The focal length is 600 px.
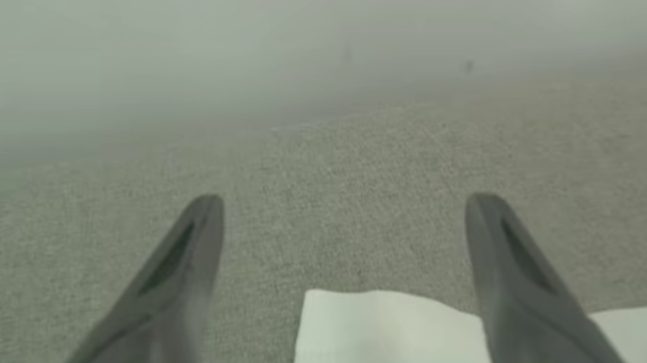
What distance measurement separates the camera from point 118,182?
23.2 cm

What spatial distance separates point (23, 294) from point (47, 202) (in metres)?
0.045

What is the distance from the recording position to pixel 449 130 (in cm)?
26.3

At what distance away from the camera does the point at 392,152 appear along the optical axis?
24.9 cm

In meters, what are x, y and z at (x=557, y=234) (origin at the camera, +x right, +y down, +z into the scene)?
(0.085, 0.019, 0.214)

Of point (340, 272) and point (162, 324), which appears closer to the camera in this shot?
point (162, 324)

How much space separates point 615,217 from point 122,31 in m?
0.258

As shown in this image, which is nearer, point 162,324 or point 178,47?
point 162,324

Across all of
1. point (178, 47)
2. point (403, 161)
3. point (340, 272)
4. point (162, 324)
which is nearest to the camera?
point (162, 324)

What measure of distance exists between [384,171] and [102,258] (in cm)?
11.1

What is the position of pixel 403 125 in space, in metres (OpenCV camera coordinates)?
(0.035, -0.025, 0.264)

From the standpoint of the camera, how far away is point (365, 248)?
206mm

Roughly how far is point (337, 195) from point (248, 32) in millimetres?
154

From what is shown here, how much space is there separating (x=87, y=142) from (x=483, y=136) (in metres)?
0.237

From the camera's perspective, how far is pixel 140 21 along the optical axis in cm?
32.0

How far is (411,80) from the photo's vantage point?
1.312ft

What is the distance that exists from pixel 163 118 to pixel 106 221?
161 millimetres

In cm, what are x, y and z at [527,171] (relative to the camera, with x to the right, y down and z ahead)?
(8.4, -0.4, 24.2)

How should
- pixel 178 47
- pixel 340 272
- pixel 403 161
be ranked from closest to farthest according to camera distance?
pixel 340 272 < pixel 403 161 < pixel 178 47

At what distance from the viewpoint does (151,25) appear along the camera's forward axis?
32.3 centimetres

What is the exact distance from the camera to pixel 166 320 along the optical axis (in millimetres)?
82

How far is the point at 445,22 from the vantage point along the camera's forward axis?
0.375 meters
